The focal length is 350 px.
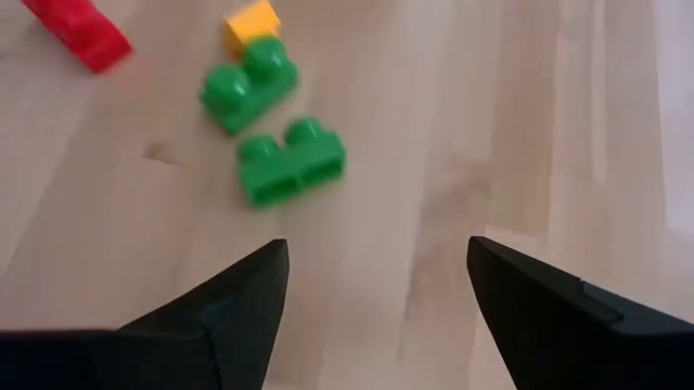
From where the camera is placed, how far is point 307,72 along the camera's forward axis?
263 mm

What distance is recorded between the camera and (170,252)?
0.705 ft

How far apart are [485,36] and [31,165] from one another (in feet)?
1.128

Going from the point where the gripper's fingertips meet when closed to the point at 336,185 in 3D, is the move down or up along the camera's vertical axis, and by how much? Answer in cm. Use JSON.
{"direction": "up", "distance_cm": 2.5}

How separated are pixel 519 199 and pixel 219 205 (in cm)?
20.9

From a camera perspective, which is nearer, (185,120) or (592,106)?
(185,120)

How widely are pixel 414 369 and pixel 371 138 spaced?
0.506 feet

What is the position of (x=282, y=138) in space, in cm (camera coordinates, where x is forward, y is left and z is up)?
(24.5, 4.0, 4.0)

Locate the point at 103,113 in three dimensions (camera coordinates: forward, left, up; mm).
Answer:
(235, 159, 56)

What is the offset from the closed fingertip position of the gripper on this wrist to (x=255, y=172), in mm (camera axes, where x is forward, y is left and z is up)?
(91, 58, 32)

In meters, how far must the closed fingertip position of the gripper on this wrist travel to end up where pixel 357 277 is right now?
0.119

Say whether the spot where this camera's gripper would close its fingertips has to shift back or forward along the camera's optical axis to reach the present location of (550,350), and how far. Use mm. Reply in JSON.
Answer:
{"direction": "back", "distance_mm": 38}

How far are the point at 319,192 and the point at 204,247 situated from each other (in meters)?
0.080

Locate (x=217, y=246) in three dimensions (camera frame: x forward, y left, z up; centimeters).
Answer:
(21.9, 7.6, -3.2)

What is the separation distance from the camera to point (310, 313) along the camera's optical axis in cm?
21.4

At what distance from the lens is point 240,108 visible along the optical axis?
0.220 m

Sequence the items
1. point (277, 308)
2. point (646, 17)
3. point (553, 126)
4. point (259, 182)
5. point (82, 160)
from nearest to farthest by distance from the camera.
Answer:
point (277, 308) < point (259, 182) < point (82, 160) < point (553, 126) < point (646, 17)

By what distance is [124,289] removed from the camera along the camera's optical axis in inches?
8.12

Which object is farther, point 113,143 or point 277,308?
point 113,143

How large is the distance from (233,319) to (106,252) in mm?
188

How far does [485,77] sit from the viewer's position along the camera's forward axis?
28.0cm

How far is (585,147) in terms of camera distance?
272mm

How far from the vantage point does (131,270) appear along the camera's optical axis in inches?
8.25

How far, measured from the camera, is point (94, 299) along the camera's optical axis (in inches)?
7.99

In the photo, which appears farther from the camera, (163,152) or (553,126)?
(553,126)

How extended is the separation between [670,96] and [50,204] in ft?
1.560

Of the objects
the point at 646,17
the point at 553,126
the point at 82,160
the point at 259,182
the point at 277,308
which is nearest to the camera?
the point at 277,308
